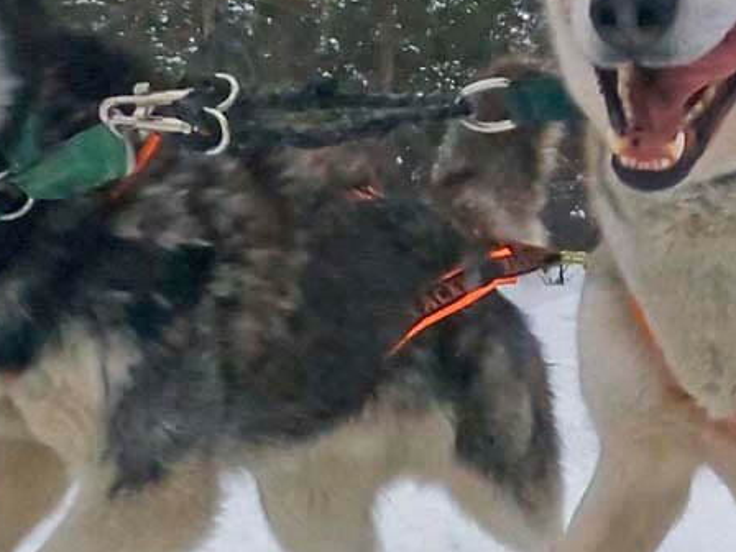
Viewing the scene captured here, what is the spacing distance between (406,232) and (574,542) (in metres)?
0.99

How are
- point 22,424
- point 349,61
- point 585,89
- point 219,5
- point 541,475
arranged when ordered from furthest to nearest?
point 349,61 → point 219,5 → point 541,475 → point 22,424 → point 585,89

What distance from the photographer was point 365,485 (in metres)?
3.08

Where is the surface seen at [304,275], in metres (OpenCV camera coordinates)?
(-0.12, 0.00, 2.74)

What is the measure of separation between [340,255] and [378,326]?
159mm

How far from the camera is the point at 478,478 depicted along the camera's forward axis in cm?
303

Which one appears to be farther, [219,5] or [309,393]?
[219,5]

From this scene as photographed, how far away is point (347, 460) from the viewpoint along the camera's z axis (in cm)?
298

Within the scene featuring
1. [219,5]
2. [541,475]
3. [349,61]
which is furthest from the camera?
[349,61]

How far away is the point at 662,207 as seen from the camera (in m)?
2.12

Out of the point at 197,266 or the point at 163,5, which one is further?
the point at 163,5

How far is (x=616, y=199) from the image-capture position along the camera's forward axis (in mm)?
2214

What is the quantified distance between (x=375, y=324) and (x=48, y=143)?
2.40 ft

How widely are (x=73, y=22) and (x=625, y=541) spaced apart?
58.9 inches

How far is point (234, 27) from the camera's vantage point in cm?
1209

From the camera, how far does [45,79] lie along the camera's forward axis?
101 inches

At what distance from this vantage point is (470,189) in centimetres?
318

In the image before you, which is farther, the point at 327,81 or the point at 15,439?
the point at 327,81

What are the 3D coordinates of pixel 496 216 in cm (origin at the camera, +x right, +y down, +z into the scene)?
(29, -13, 317)

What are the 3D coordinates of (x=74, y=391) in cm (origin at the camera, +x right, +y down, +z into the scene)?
(-48, 19, 234)

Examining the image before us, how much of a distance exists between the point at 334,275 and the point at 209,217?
0.95 ft

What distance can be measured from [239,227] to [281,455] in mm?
433

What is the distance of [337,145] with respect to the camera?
3060 mm
